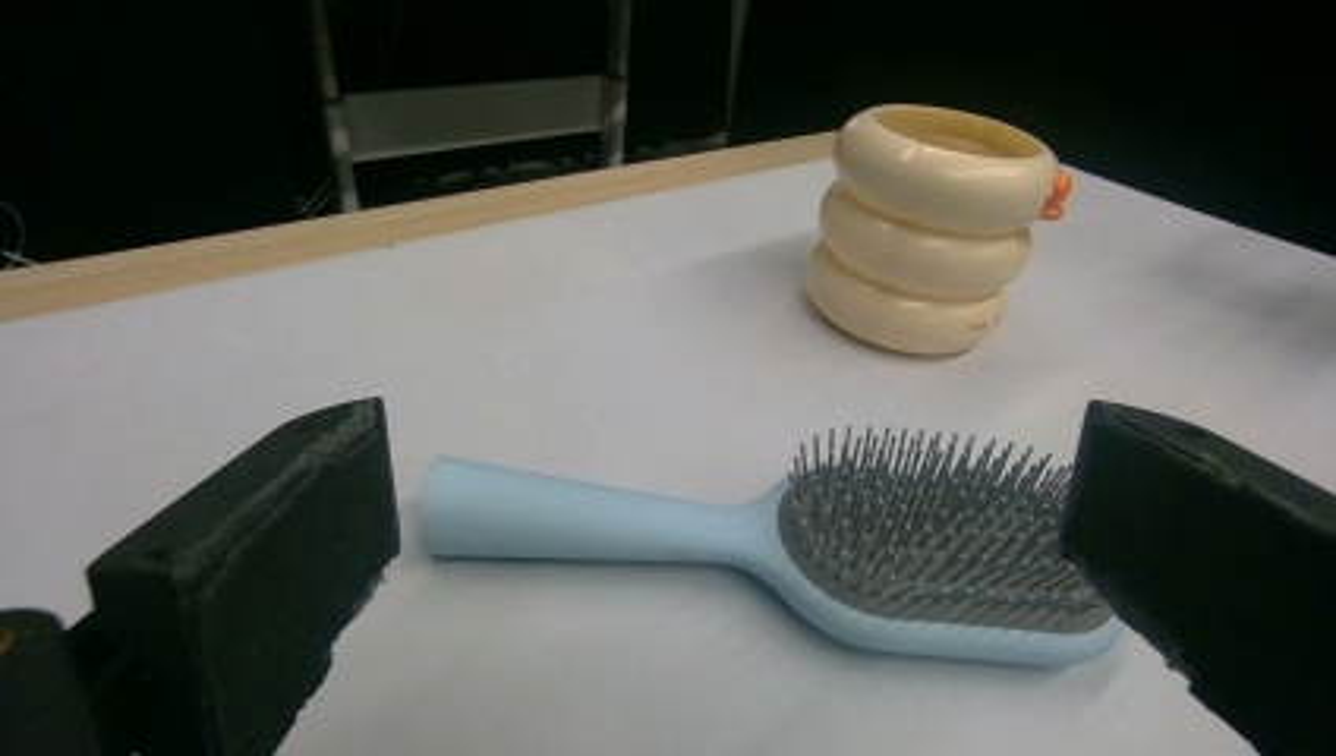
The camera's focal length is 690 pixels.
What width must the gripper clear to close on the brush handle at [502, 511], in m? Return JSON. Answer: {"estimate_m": 0.023}
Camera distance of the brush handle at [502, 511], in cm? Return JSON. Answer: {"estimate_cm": 20.7}
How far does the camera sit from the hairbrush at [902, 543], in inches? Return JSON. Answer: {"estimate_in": 8.1}
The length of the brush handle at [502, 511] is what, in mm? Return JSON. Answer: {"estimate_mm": 99}
